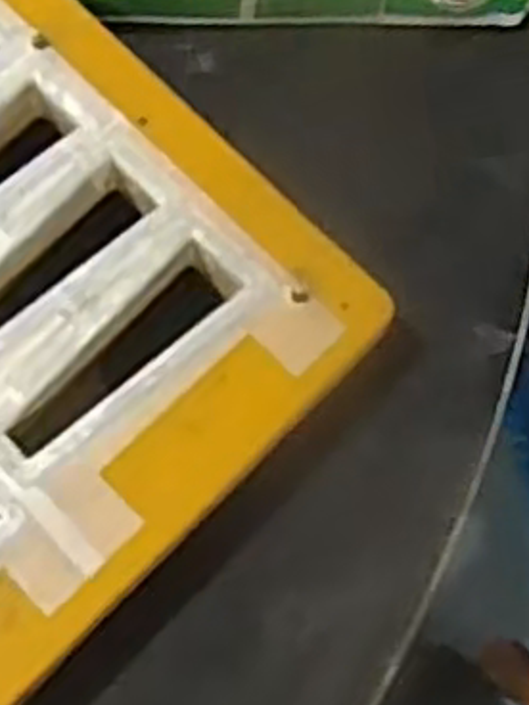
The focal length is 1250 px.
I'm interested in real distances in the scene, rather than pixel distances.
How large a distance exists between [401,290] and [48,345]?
13.2cm

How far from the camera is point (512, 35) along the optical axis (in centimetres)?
51.3

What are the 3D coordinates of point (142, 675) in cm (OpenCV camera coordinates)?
(-4.3, 11.1, 44.7)

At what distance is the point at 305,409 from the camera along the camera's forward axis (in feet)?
1.426

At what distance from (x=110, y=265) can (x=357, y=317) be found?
0.088 metres

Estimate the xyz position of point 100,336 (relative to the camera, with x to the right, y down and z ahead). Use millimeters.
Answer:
(-57, -6, 432)

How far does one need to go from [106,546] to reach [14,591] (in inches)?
1.26

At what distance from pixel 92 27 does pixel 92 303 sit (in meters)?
0.106

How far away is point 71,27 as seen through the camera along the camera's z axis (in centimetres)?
45.0

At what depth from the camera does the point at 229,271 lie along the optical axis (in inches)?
17.32

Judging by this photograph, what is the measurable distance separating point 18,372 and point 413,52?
0.678ft

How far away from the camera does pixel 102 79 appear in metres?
0.450

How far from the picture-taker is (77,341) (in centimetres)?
42.6

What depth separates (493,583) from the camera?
3.934ft

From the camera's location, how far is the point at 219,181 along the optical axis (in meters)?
0.446

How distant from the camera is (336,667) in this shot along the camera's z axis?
1.506 feet

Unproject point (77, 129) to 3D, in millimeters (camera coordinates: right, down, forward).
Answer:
(-68, -82, 448)
